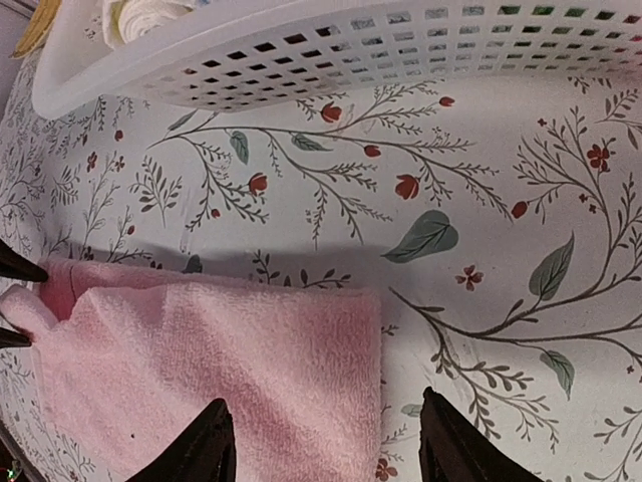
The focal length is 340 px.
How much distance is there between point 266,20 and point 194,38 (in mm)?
18

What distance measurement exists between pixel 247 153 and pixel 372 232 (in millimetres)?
83

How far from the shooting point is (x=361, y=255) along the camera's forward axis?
15.5 centimetres

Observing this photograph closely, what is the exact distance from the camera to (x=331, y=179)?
16.4 centimetres

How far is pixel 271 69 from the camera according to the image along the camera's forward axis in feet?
0.378

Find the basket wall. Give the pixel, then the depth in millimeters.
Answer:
[331, 60], 112 millimeters

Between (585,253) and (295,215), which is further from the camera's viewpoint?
(295,215)

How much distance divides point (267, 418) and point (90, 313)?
4.63 inches

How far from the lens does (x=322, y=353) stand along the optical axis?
0.133 meters

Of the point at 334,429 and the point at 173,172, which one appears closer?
the point at 334,429

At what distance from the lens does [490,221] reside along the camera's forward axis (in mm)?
138

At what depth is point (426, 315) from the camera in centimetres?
14.3

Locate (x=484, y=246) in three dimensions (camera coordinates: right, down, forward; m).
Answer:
(0.070, 0.003, 0.138)

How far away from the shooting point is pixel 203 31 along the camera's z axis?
65 millimetres

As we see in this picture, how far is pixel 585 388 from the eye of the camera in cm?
11.3

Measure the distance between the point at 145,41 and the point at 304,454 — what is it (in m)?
0.161

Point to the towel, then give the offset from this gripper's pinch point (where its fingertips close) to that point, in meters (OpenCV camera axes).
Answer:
(232, 373), offset (-0.043, 0.009, 0.052)

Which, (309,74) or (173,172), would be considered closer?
(309,74)

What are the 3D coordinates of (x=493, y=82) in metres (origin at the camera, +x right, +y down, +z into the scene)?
(0.083, -0.076, 0.142)
